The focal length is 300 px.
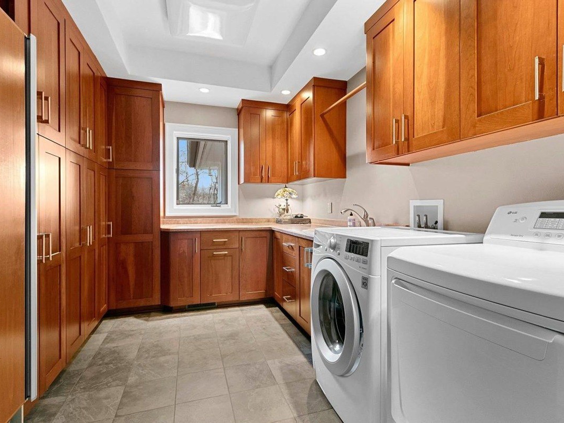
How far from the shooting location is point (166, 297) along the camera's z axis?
3.20m

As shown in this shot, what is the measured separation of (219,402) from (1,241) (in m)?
1.31

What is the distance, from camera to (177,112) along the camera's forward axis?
376cm

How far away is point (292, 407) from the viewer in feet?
5.36

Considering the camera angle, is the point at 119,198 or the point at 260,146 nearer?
the point at 119,198

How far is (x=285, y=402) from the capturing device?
5.53ft

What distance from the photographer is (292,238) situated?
2.70 metres

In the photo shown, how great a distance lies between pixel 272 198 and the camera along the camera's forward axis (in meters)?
4.10

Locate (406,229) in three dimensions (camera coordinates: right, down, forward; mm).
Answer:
(754, 112, 1783)

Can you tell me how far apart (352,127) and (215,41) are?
5.03 ft

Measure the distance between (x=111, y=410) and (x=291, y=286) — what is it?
1544 millimetres

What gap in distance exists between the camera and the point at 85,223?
2397mm

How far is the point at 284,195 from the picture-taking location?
12.2 ft

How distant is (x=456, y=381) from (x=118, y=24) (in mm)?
3318

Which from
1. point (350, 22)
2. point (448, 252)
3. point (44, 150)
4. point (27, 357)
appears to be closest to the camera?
point (448, 252)

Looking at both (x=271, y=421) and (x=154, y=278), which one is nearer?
(x=271, y=421)

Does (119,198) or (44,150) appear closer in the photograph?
(44,150)

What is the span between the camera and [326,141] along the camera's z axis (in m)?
2.96

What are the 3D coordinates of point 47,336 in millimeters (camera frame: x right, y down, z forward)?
(-1309, 702, 1742)

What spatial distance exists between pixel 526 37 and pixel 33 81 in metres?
1.94

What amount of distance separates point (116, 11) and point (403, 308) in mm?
3001

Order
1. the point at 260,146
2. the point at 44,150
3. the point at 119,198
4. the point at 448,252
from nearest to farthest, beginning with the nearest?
1. the point at 448,252
2. the point at 44,150
3. the point at 119,198
4. the point at 260,146

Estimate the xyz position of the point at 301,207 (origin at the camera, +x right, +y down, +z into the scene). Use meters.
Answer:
(0.27, -0.05, 4.09)
